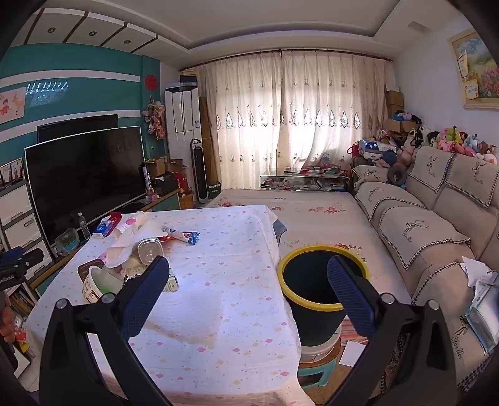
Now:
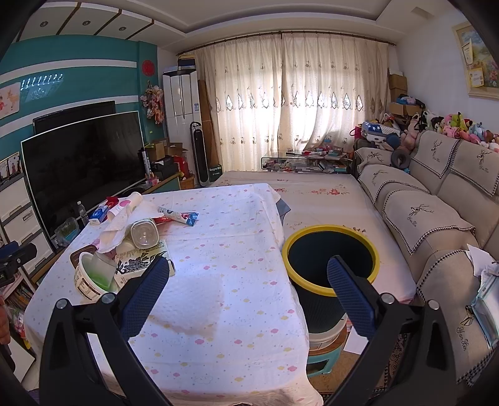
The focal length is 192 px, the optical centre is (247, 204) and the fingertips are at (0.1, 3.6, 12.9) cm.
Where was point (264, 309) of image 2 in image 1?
[260, 321]
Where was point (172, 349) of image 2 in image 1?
[176, 356]
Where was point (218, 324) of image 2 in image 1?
[218, 335]
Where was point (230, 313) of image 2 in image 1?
[229, 324]
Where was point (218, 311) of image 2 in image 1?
[218, 323]
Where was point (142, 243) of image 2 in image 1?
[148, 260]
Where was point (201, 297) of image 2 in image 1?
[203, 310]
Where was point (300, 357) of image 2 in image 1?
[291, 363]
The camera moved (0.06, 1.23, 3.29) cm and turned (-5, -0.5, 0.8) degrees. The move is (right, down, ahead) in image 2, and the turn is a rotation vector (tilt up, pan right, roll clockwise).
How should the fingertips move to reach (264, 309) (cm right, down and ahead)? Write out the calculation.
Match in image 1: (260, 321)
Lens distortion: too large to triangulate
Depth by eye ≈ 24.0 cm
Right of the camera ≈ 2.4 cm
Down from the camera ≈ 14.8 cm
Offset = (right, down, depth) - fingertips = (2.4, 14.8, 24.0) - (0.1, 3.6, 12.9) = (2.3, 11.2, 11.1) cm
Would the fingertips close on that exact spot? no
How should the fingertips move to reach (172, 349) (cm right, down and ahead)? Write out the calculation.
Match in image 1: (176, 356)
Lens distortion: too large to triangulate
Depth by eye ≈ 18.0 cm
Right of the camera ≈ -9.6 cm
Down from the camera ≈ 18.7 cm
Offset = (right, down, depth) - fingertips = (-9.6, 18.7, 18.0) - (0.1, 3.6, 12.9) = (-9.7, 15.1, 5.1) cm
Would the fingertips close on that exact spot? no
